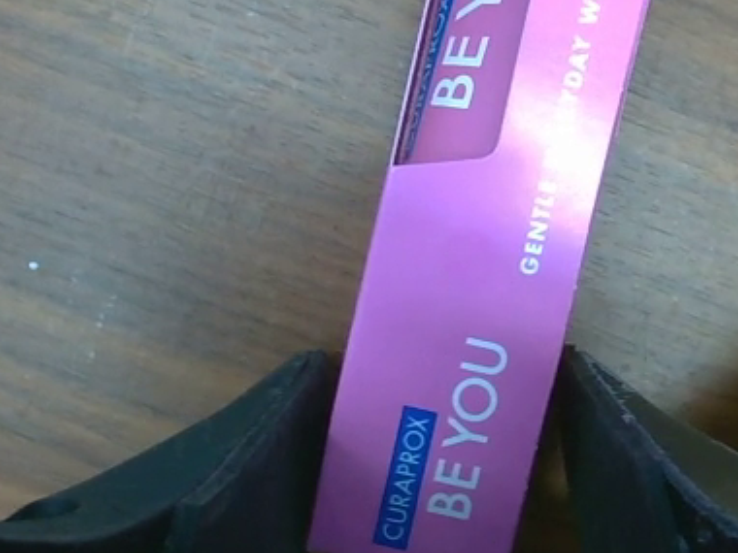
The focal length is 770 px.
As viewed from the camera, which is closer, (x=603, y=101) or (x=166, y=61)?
(x=603, y=101)

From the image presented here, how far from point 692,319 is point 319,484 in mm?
81

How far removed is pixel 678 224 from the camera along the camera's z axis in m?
0.147

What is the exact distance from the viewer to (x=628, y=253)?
148mm

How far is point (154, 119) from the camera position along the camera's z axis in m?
0.154

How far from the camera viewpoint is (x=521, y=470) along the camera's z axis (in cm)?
11.9

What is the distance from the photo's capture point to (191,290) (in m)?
0.156

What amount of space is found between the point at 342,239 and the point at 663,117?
0.068 metres

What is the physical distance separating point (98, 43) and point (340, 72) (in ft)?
0.155

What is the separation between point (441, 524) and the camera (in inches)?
4.74

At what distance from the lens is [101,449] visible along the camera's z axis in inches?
6.33

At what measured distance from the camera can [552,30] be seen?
11.5 cm

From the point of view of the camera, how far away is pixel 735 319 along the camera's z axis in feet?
0.484

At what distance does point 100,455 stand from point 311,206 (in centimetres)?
6.7

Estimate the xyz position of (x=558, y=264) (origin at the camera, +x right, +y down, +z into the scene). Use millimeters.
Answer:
(30, -2, 117)

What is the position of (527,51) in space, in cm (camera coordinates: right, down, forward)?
(2.4, -3.5, 11.6)

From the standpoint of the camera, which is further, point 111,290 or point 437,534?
point 111,290

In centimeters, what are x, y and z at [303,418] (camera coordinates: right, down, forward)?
(-1.0, 2.2, 12.3)

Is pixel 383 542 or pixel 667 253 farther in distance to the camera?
pixel 667 253

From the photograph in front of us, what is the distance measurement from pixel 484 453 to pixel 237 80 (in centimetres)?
8.5

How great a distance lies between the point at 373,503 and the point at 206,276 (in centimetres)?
5.9
